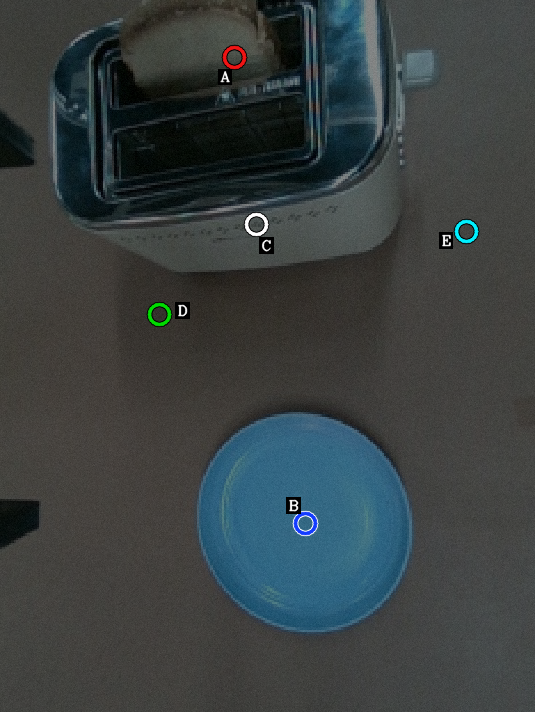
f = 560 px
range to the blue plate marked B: 52.3 centimetres
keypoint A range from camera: 36.8 centimetres
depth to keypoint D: 57.9 centimetres
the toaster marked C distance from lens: 40.2 centimetres
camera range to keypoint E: 50.6 centimetres
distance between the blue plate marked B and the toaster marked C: 28.2 centimetres
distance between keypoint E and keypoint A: 25.5 centimetres
